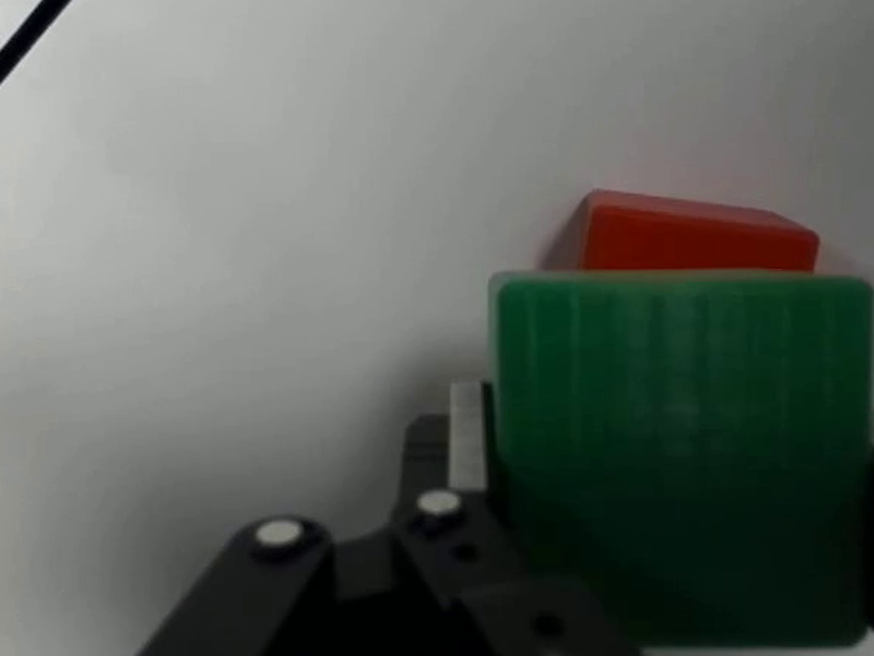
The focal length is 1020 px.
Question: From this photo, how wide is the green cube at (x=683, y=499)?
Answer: Approximately 5.1 cm

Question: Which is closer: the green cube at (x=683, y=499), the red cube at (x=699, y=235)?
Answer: The green cube

